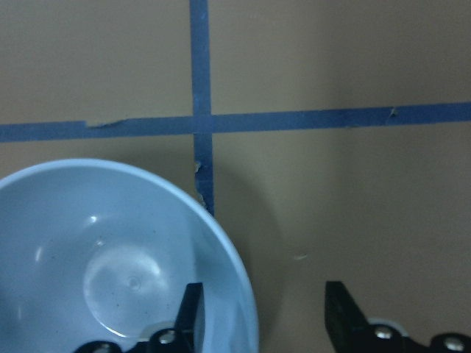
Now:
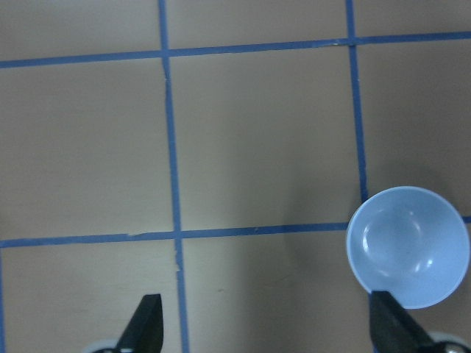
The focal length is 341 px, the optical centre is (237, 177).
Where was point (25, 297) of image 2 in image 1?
out of view
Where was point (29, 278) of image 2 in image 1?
out of view
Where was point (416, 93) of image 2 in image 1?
out of view
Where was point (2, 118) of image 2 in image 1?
out of view
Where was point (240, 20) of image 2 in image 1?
out of view
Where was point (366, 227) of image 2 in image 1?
out of view
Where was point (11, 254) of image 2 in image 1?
out of view
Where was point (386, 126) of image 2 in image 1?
out of view
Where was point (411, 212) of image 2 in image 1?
out of view
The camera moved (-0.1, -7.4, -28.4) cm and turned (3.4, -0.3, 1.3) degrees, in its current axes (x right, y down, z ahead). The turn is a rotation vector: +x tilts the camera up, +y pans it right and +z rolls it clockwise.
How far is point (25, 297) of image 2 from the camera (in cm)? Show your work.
In image 1: out of view, so can't triangulate
Depth by eye ≈ 47.4 cm
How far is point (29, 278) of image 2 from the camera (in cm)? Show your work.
In image 1: out of view, so can't triangulate
Depth by eye ≈ 47.4 cm
